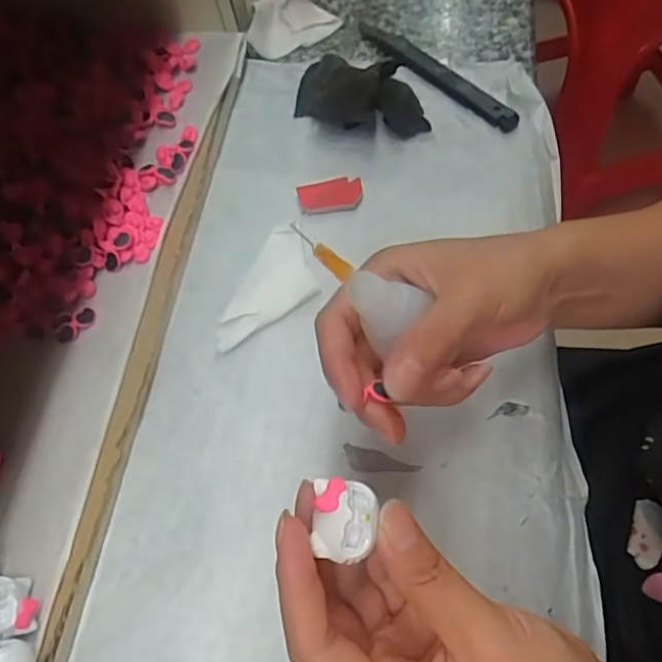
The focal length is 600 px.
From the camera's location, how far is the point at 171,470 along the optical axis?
30.9cm

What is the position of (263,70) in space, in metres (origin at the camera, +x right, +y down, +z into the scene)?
(-0.045, -0.184, 0.452)

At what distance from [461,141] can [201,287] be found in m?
0.19

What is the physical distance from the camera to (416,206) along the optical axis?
379 millimetres

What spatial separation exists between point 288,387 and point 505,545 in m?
0.14

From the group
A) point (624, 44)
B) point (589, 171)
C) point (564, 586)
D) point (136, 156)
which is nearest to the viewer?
point (564, 586)

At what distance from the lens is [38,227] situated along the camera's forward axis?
0.35 meters

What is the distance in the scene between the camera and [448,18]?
47.2 cm

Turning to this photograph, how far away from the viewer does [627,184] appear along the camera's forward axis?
121.3cm

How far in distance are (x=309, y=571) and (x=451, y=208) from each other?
10.48 inches

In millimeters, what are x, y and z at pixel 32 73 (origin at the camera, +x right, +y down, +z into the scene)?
(-182, -158, 414)

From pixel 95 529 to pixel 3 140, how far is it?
0.780ft

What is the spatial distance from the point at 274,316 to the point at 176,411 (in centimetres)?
7.2

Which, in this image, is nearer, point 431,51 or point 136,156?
point 136,156

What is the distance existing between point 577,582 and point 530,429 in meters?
0.08

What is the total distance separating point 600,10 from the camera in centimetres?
93.1

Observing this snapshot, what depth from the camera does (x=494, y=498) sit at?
11.07 inches

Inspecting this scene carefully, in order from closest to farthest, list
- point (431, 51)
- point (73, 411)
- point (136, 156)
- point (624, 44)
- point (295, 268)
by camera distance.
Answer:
point (73, 411) < point (295, 268) < point (136, 156) < point (431, 51) < point (624, 44)

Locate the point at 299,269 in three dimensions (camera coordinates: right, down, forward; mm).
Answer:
(-16, -34, 352)

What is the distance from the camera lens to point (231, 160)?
1.346 ft

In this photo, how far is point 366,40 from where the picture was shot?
1.506ft

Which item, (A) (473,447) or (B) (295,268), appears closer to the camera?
(A) (473,447)
